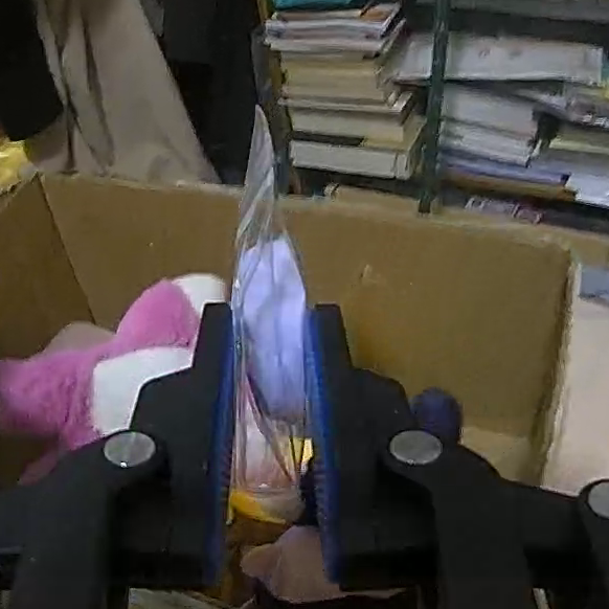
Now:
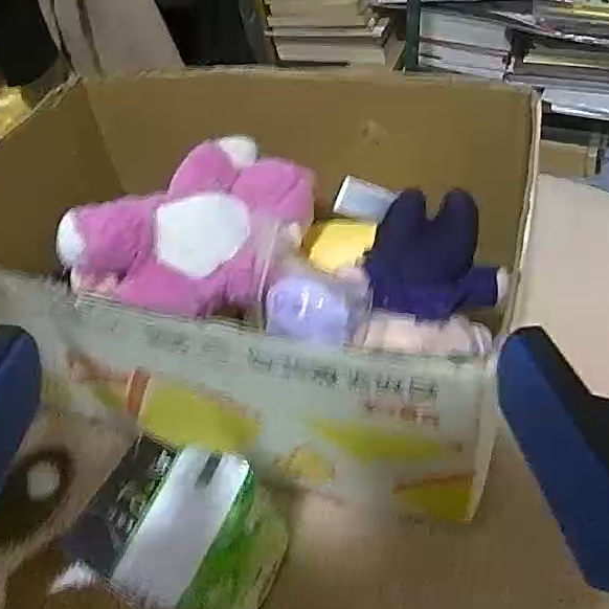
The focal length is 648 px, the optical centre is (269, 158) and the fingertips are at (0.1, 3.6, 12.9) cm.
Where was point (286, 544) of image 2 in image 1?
out of view
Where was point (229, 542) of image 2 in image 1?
out of view
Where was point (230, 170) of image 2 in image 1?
[190, 317]
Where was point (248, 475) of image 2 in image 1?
out of view
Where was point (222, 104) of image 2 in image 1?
[195, 222]
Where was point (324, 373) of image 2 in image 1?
out of view
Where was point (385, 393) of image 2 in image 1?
out of view
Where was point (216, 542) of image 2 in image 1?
out of view
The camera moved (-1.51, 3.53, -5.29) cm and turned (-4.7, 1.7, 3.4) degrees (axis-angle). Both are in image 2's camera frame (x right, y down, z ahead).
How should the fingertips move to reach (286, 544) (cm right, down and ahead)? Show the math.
Same point in image 1: out of view, so can't triangulate
Estimated depth ≈ 21.9 cm
Right of the camera ≈ 0.6 cm
Down from the camera ≈ 14.9 cm
Offset = (right, down, depth) − fingertips = (0.6, 14.9, 21.9) − (0.1, 3.6, 12.9) = (0.5, 11.3, 9.0) cm
Between the fingers? no
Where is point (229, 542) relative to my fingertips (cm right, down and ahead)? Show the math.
Same point in image 1: out of view, so can't triangulate
Estimated depth ≈ 17.0 cm
Right of the camera ≈ -1.2 cm
Down from the camera ≈ 11.6 cm
Offset = (right, down, depth) − fingertips = (-1.2, 11.6, 17.0) − (0.1, 3.6, 12.9) = (-1.3, 8.0, 4.1) cm
Between the fingers? no
